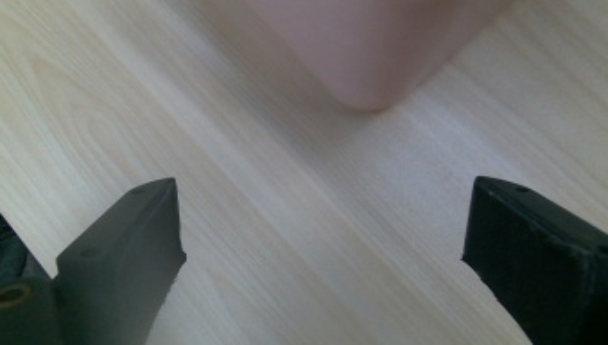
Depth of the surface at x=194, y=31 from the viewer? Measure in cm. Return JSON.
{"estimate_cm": 20.4}
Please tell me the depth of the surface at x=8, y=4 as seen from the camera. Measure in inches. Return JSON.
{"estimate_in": 8.6}
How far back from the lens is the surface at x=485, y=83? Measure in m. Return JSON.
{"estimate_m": 0.186}
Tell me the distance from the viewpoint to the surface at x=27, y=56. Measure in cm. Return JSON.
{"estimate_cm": 21.5}
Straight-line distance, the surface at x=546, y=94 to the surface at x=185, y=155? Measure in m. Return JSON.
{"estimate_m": 0.176}
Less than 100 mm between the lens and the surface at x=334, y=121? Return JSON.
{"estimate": false}
